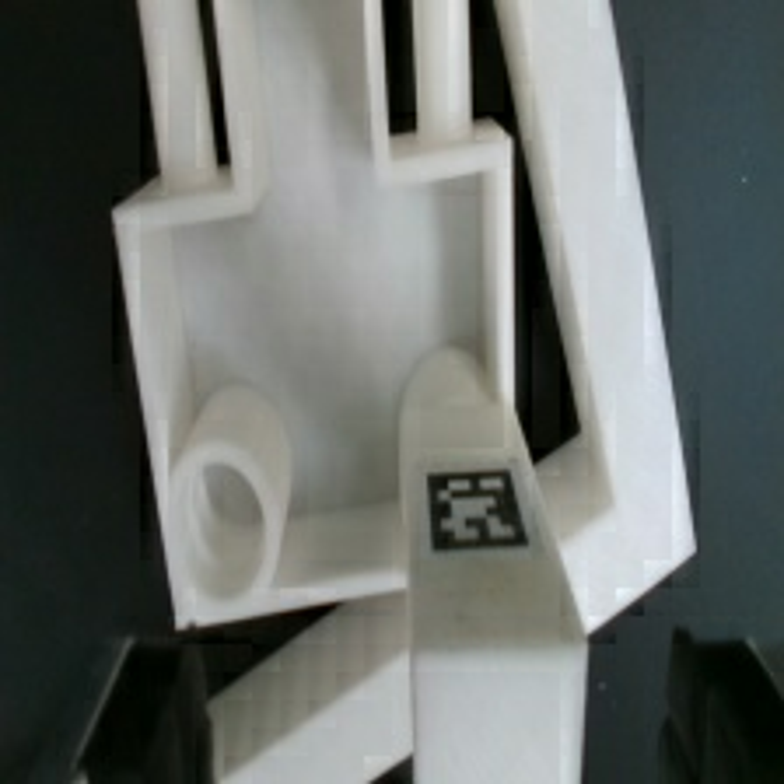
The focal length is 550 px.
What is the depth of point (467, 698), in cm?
10.0
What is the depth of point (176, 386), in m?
0.164
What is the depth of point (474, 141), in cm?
14.5
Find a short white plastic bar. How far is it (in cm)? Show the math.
Location: (439, 96)
Opposite edges: (419, 72), (468, 70)
Apparent size = sqrt((468 - 419)^2 + (72 - 70)^2) = 49 px
True size ≈ 1.3 cm
Depth = focal length * true size / apparent size = 550 * 1.3 / 49 = 14.6 cm
